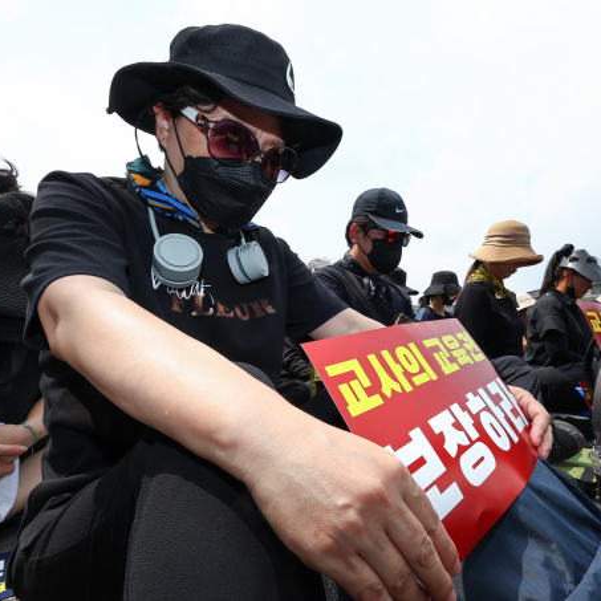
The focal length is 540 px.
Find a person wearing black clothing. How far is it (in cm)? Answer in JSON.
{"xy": [504, 313], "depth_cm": 203.7}
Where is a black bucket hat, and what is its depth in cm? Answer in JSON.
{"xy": [232, 76], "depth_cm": 72.8}
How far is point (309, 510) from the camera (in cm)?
36.7
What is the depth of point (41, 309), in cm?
51.2
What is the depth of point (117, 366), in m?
0.43
